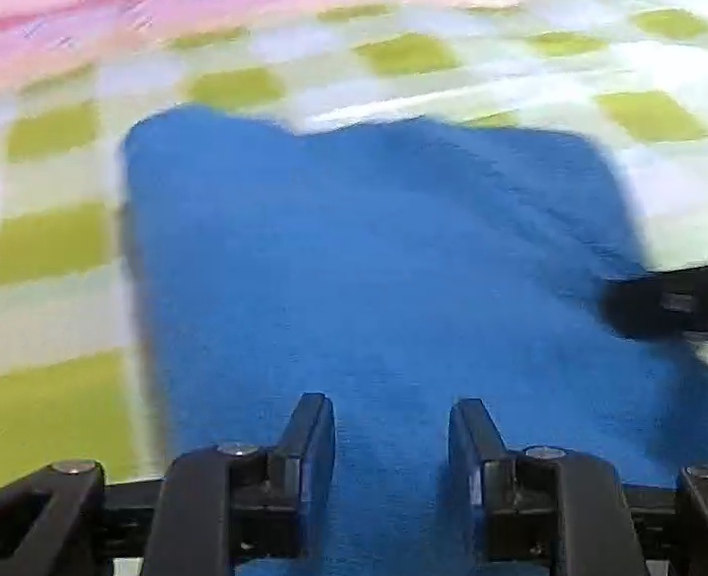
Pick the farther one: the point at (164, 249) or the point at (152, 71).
the point at (152, 71)
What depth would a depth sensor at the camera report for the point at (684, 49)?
0.477 m
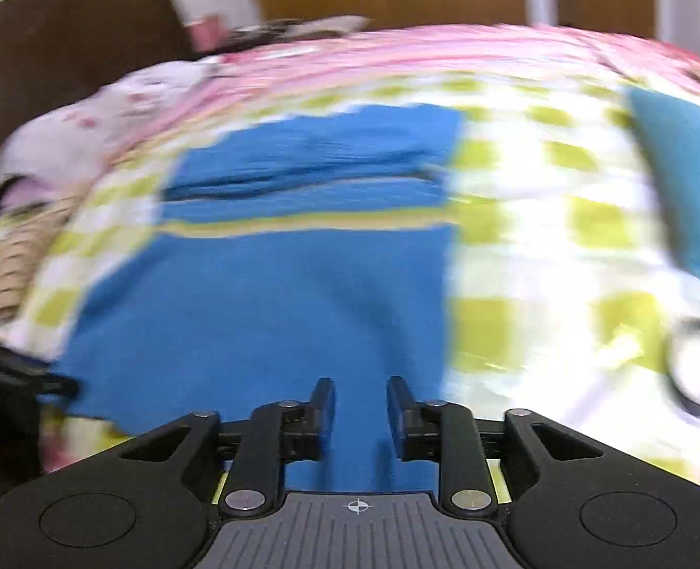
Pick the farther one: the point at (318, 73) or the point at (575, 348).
the point at (318, 73)
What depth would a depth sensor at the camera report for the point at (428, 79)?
0.574 m
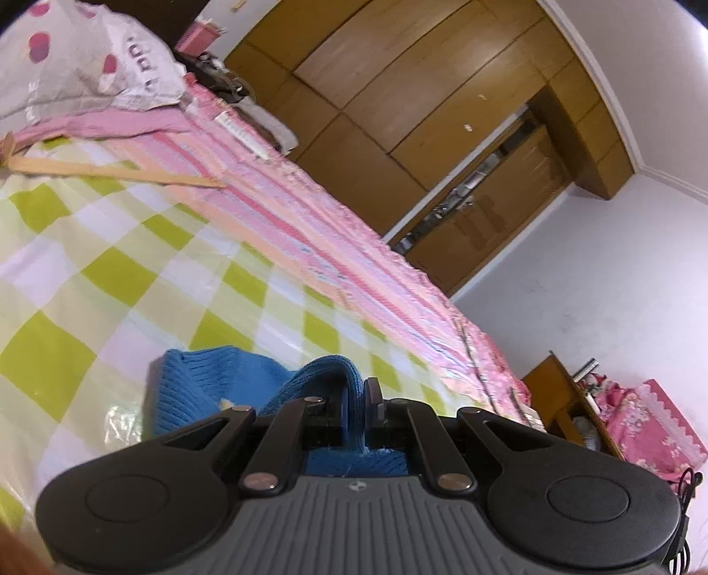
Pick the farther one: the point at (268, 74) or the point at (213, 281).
the point at (268, 74)
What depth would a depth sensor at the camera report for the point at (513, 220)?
2.912 m
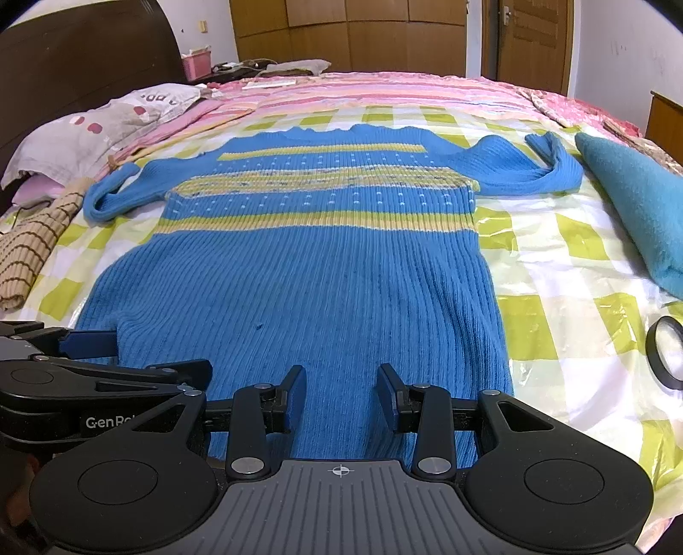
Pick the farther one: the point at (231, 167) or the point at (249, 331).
the point at (231, 167)
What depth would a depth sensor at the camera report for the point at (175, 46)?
1.038 m
